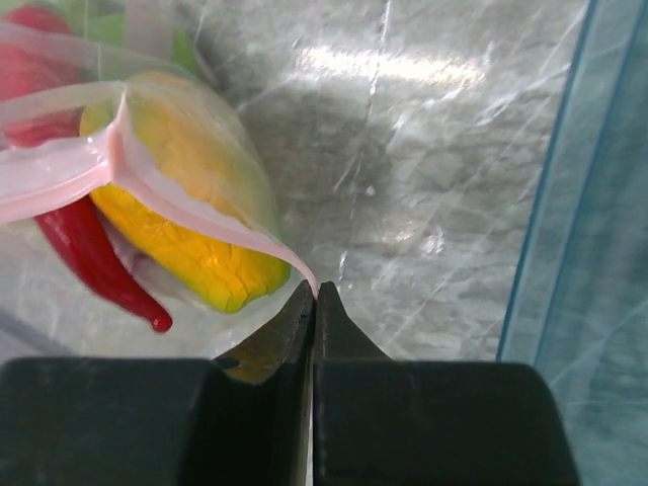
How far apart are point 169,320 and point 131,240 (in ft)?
0.14

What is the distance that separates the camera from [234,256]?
16.7 centimetres

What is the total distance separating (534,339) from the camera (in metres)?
0.21

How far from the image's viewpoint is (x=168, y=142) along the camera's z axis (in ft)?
0.50

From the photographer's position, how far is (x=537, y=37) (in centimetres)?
17.4

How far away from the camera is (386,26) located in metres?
0.20

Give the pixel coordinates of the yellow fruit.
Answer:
[192, 233]

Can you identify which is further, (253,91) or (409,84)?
(253,91)

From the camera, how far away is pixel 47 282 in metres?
0.41

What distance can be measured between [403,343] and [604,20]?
0.618 ft

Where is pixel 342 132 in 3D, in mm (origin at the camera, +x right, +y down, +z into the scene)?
(6, -62, 226)

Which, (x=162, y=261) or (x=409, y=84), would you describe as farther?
(x=409, y=84)

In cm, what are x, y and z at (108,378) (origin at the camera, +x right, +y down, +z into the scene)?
(-1.9, 1.1, 3.3)

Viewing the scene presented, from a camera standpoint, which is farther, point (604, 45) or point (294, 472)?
point (604, 45)

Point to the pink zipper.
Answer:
(61, 167)

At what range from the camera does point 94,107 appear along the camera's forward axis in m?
0.16

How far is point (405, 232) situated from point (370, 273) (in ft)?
0.12

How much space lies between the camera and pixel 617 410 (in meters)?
0.20

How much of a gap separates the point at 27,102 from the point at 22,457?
0.19m
